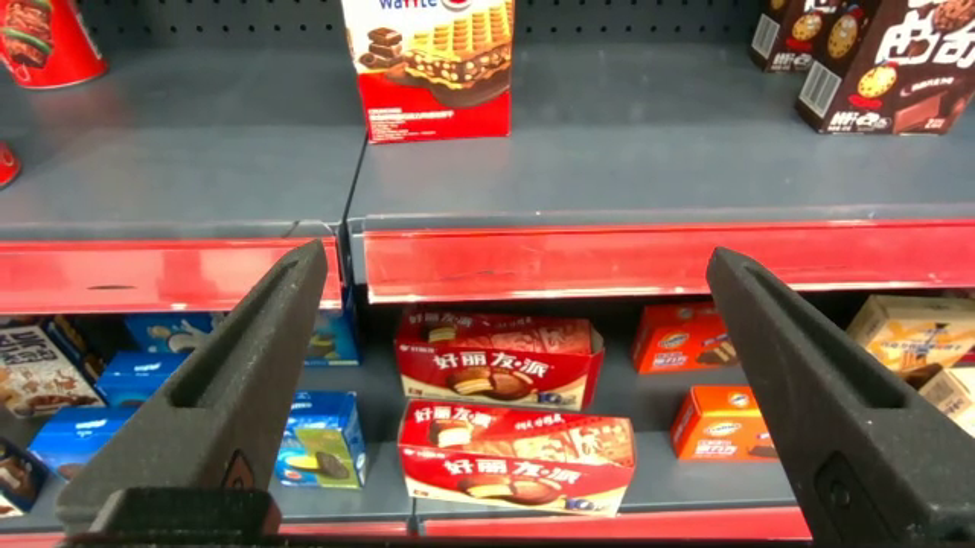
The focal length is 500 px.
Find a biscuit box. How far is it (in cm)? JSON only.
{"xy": [529, 458], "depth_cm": 46.7}
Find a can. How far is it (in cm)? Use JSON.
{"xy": [49, 50], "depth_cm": 37.8}
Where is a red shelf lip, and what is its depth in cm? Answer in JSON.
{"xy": [130, 274], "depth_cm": 25.7}
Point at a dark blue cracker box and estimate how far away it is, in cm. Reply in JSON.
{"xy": [79, 428], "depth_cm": 45.6}
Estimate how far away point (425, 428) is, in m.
0.484
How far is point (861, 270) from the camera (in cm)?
27.9
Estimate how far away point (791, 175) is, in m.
0.296
